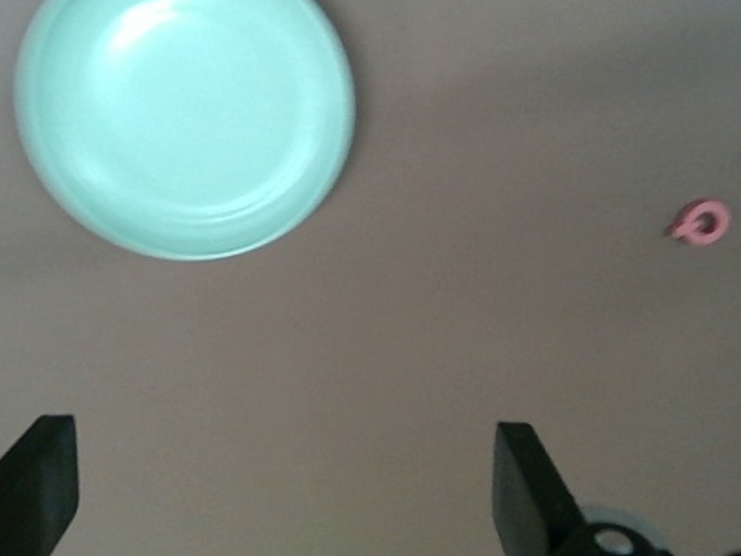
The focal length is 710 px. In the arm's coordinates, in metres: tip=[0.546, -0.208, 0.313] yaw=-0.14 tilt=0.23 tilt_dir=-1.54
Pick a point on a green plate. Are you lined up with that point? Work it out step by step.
Green plate: pixel (185, 99)
Spot straight below the gripper: (295, 137)
Gap right in the image: about -0.069 m
Gap up in the image: about 0.027 m
Image right, in the arm's axes = (cos(yaw), sin(yaw)) = (cos(-0.14), sin(-0.14)) = (0.990, -0.140)
Image up, in the arm's axes = (-sin(yaw), cos(yaw)) = (0.140, 0.990)
Move = gap right * image right + gap up * image up = -0.069 * (0.990, -0.140) + 0.027 * (0.140, 0.990) = (-0.065, 0.036) m
Target = tip + move = (0.546, -0.208) + (-0.065, 0.036) = (0.481, -0.172) m
Distance to move = sqrt((-0.065)^2 + 0.036^2) = 0.074 m
Lined up (within 0.02 m)? 0.074 >= 0.02, so no
